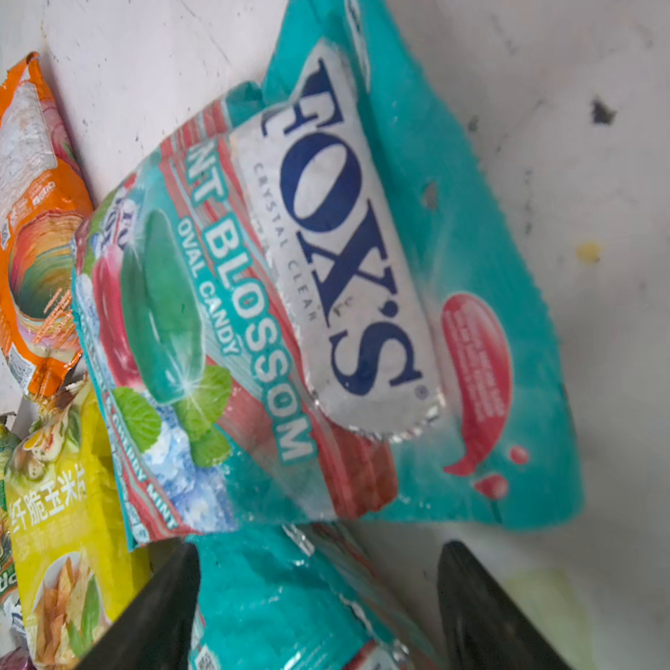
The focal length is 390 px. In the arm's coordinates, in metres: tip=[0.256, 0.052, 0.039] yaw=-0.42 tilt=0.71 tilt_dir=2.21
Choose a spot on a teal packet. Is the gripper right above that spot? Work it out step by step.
Teal packet: pixel (316, 333)
Spot straight below the gripper: (383, 502)
Error right in the picture ≈ -0.004 m
Error up in the picture ≈ 0.051 m
Picture right, in the arm's axes = (cos(yaw), sin(yaw)) = (cos(-0.42), sin(-0.42)) = (0.913, -0.408)
Picture up, in the arm's axes = (-sin(yaw), cos(yaw)) = (0.408, 0.913)
Move = error right × picture right + error up × picture up = -0.004 × (0.913, -0.408) + 0.051 × (0.408, 0.913) = (0.017, 0.048) m
New position = tip + move = (0.256, 0.052) + (0.017, 0.048) = (0.273, 0.100) m
Distance to move = √(0.017² + 0.048²) = 0.051 m
Lined up (within 0.02 m)? 0.051 ≥ 0.02, so no
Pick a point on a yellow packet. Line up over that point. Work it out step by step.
Yellow packet: pixel (79, 574)
Spot straight below the gripper: (383, 502)
Error right in the picture ≈ -0.141 m
Error up in the picture ≈ -0.067 m
Picture right, in the arm's axes = (cos(yaw), sin(yaw)) = (cos(-0.42), sin(-0.42)) = (0.913, -0.408)
Picture up, in the arm's axes = (-sin(yaw), cos(yaw)) = (0.408, 0.913)
Move = error right × picture right + error up × picture up = -0.141 × (0.913, -0.408) + (-0.067) × (0.408, 0.913) = (-0.156, -0.004) m
New position = tip + move = (0.256, 0.052) + (-0.156, -0.004) = (0.100, 0.048) m
Distance to move = √((-0.156)² + (-0.004)²) = 0.156 m
Lined up before the move (within 0.02 m)? 0.156 ≥ 0.02, so no
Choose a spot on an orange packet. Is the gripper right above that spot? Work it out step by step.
Orange packet: pixel (36, 204)
Spot straight below the gripper: (383, 502)
Error right in the picture ≈ -0.183 m
Error up in the picture ≈ 0.096 m
Picture right, in the arm's axes = (cos(yaw), sin(yaw)) = (cos(-0.42), sin(-0.42)) = (0.913, -0.408)
Picture up, in the arm's axes = (-sin(yaw), cos(yaw)) = (0.408, 0.913)
Move = error right × picture right + error up × picture up = -0.183 × (0.913, -0.408) + 0.096 × (0.408, 0.913) = (-0.128, 0.162) m
New position = tip + move = (0.256, 0.052) + (-0.128, 0.162) = (0.128, 0.214) m
Distance to move = √((-0.128)² + 0.162²) = 0.206 m
Lined up (within 0.02 m)? 0.206 ≥ 0.02, so no
